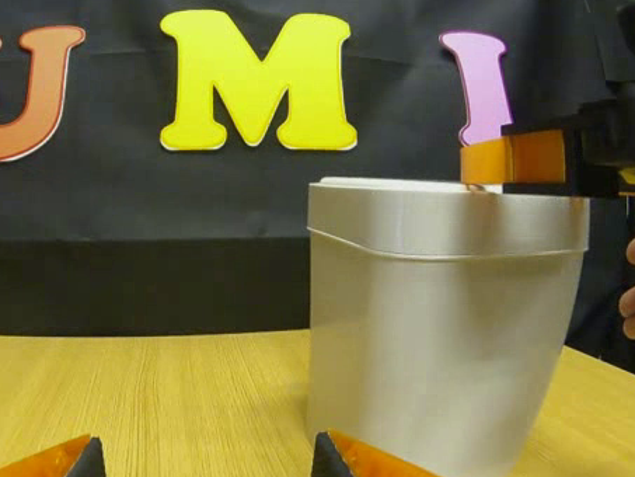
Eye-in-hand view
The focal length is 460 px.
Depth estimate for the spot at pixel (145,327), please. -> Its depth is about 65.2 centimeters.
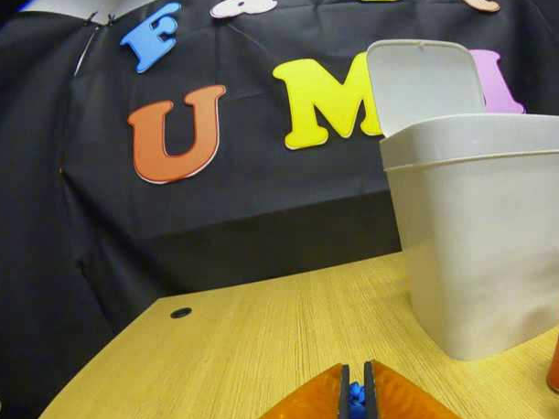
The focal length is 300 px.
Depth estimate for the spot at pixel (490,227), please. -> Its depth is about 19.6 centimeters.
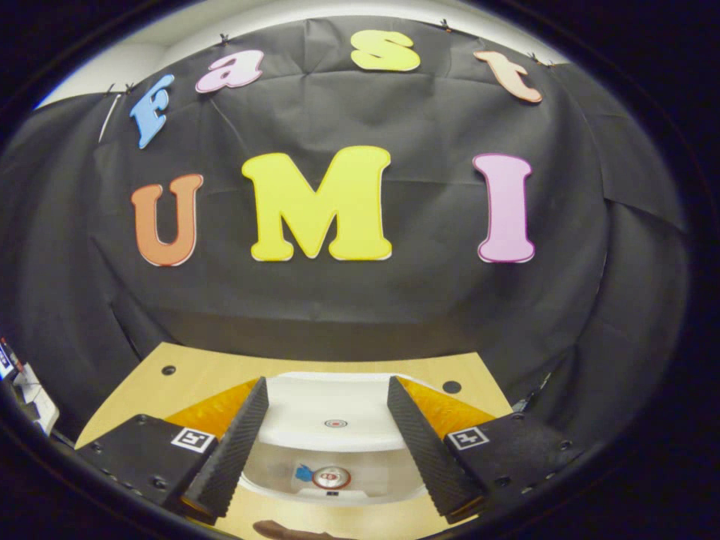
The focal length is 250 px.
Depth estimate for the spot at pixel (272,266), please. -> Its depth is about 57.6 centimeters.
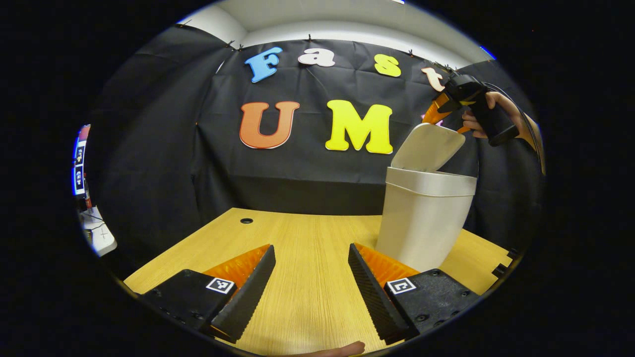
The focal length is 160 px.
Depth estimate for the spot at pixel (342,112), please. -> Its depth is about 67.5 centimeters.
